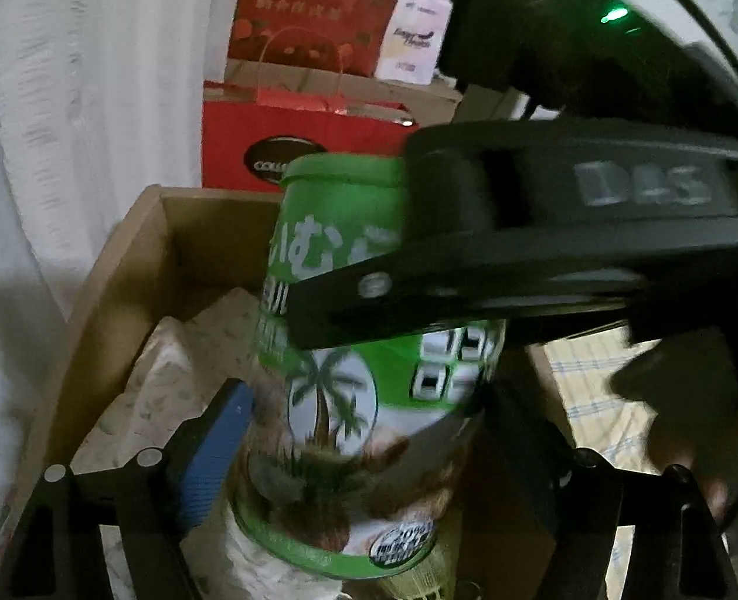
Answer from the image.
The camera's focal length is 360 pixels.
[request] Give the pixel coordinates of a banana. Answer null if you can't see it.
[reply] null
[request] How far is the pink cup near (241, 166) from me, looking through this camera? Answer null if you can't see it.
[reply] null
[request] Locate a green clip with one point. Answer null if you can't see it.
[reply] null
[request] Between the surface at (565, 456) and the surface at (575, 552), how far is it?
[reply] 0.029 metres
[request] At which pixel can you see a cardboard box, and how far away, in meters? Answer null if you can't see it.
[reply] (94, 285), 0.149 metres
